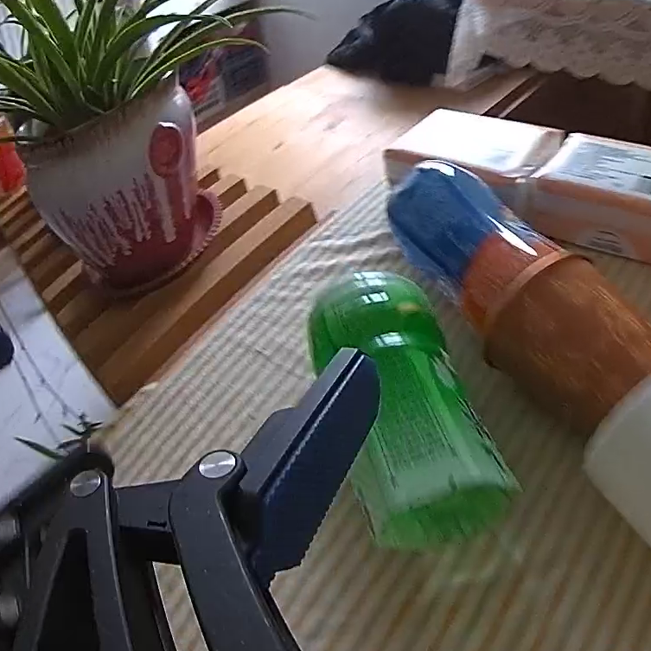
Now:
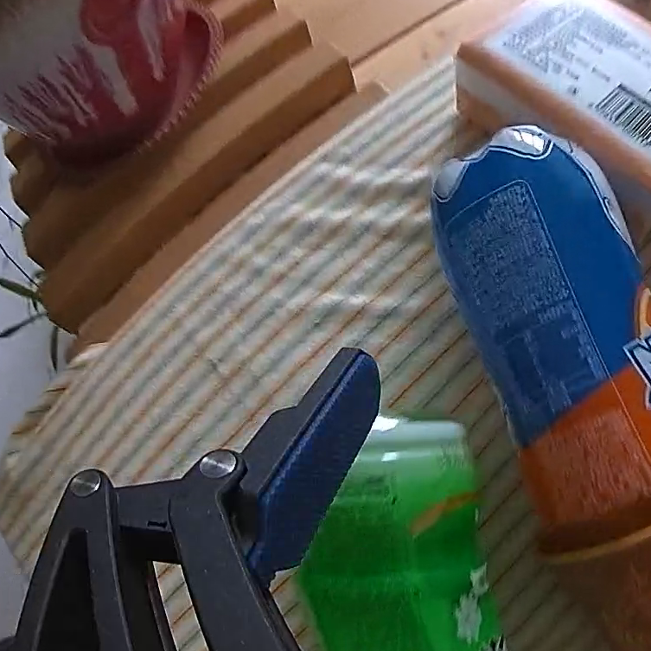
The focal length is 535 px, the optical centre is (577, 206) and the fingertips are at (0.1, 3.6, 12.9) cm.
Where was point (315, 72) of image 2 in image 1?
[290, 215]
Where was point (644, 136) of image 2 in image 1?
[499, 162]
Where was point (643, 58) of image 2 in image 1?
[492, 133]
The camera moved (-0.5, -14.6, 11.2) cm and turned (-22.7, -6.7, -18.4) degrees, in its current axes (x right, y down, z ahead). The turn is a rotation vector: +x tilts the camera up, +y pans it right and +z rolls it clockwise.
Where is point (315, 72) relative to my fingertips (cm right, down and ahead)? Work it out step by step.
Same point in image 1: (290, 215)
Lens distortion: significant, but it mostly cancels in the depth
Corrected for the turn = (290, 215) rotated by (22.7, 6.7, 18.4) degrees = (387, -88)
Shift in y = -88 - 72 = -160 px
Pixels from centre = -88 - 206 = -294 px
Depth = (focal length * move down - pixels from centre * move ahead) / shift = (535 * (-14.6) - (-294) * 11.2) / (-160) = (-7811 - (-3292.8)) / (-160) = -4518.2 / (-160) = 28.2 cm
Right of the camera ≈ -15.4 cm
Down from the camera ≈ -8.0 cm
From the fingertips = (right, down, depth) - fingertips = (-15.4, -8.0, 28.2) - (0.1, 3.6, 12.9) = (-15.5, -11.6, 15.3) cm
Between the fingers? no
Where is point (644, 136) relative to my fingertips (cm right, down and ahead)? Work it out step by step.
Same point in image 1: (499, 162)
Lens distortion: small
Corrected for the turn = (499, 162) rotated by (22.7, 6.7, 18.4) degrees = (613, -82)
Shift in y = -82 - 136 = -218 px
Pixels from centre = -82 - 206 = -288 px
Depth = (focal length * move down - pixels from centre * move ahead) / shift = (535 * (-14.6) - (-288) * 11.2) / (-218) = (-7811 - (-3225.6)) / (-218) = -4585.4 / (-218) = 21.0 cm
Right of the camera = (x - centre x) * depth / focal length = (644 - 577) * 21.0 / 535 = 2.6 cm
Down from the camera = (y - centre y) * depth / focal length = (136 - 206) * 21.0 / 535 = -2.7 cm
From the fingertips = (right, down, depth) - fingertips = (2.6, -2.7, 21.0) - (0.1, 3.6, 12.9) = (2.5, -6.3, 8.1) cm
Between the fingers? no
